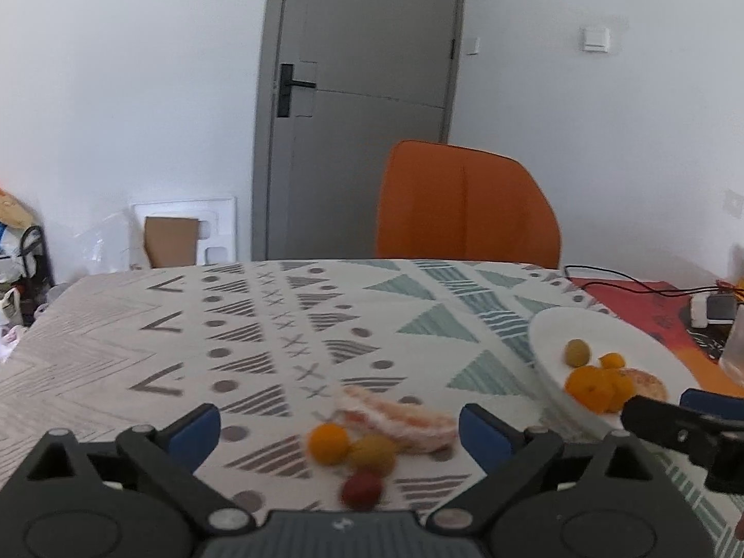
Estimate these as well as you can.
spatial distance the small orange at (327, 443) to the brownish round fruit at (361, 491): 1.4 inches
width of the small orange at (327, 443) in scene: 1.0 inches
